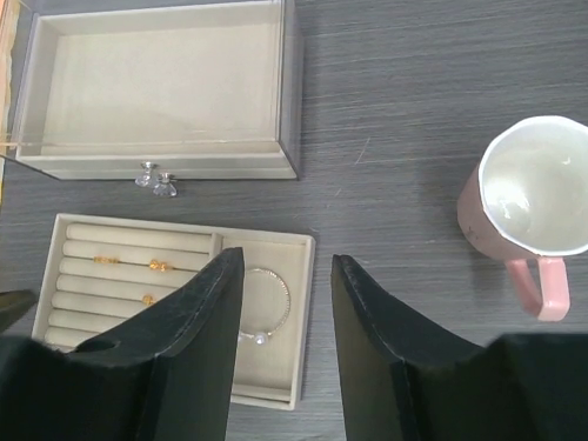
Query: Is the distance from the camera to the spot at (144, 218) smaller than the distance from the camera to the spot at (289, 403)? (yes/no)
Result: no
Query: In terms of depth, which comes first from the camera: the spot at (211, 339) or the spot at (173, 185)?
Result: the spot at (211, 339)
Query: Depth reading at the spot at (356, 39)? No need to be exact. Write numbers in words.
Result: forty-two centimetres
